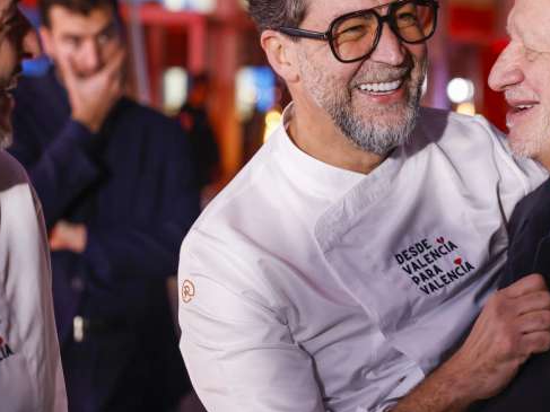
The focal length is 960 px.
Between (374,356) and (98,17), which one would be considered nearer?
(374,356)

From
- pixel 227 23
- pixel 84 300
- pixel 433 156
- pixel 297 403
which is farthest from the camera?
pixel 227 23

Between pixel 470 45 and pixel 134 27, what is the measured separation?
858cm

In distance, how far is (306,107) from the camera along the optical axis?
2.03 metres

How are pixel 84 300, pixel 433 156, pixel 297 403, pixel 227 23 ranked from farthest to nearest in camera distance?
1. pixel 227 23
2. pixel 84 300
3. pixel 433 156
4. pixel 297 403

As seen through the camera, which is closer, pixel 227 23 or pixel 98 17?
pixel 98 17

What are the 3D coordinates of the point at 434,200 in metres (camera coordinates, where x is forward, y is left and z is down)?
(2.06, -0.34, -0.01)

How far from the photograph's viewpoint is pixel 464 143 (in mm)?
2145

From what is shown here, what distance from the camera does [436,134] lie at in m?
2.15

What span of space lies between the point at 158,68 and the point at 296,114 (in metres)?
11.9

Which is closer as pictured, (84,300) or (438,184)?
(438,184)

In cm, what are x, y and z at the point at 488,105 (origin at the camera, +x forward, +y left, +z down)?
(1486, -334, -157)

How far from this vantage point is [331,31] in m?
1.93

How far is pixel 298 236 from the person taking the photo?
197cm

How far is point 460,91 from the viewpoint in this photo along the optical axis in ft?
50.1

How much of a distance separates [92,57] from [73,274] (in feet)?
2.14

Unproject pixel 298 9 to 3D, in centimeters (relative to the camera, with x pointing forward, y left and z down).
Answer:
(198, -5, -41)

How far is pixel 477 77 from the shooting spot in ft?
56.1

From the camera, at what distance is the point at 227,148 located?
1449 centimetres

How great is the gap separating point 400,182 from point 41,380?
84 centimetres

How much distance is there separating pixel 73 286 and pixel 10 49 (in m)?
1.38

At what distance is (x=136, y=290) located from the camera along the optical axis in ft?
9.48

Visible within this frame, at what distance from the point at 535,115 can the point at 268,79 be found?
12710mm
